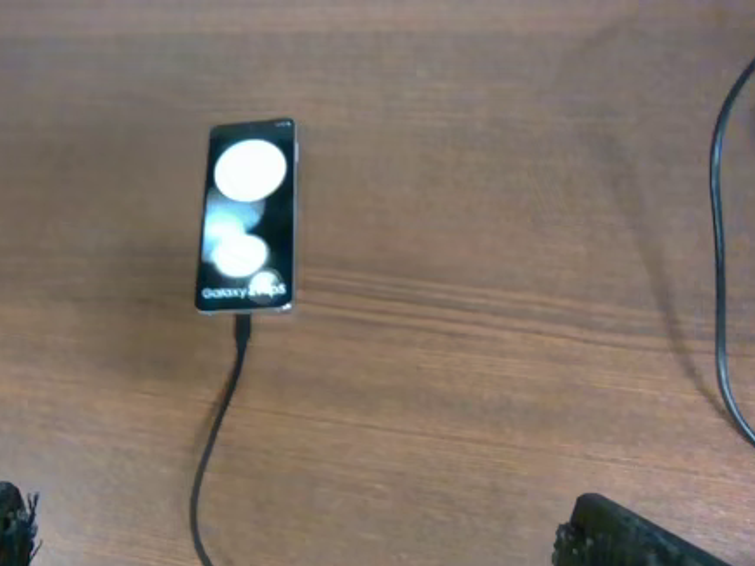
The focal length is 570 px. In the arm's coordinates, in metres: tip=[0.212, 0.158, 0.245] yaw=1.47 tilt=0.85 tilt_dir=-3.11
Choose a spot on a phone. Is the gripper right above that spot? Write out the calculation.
Phone: at (249, 217)
Where the gripper would land: (369, 548)
Error right in the image ≈ -0.079 m
Error up in the image ≈ 0.229 m
Image right, in the arm's axes = (cos(yaw), sin(yaw)) = (cos(1.47), sin(1.47)) = (0.101, 0.995)
Image up, in the arm's axes = (-sin(yaw), cos(yaw)) = (-0.995, 0.101)
Move = error right × image right + error up × image up = -0.079 × (0.101, 0.995) + 0.229 × (-0.995, 0.101) = (-0.236, -0.055) m
Goal = tip + move = (0.212, 0.158) + (-0.236, -0.055) = (-0.024, 0.103) m
Distance to move = √((-0.236)² + (-0.055)²) = 0.242 m
Lined up (within 0.02 m)? 0.242 ≥ 0.02, so no
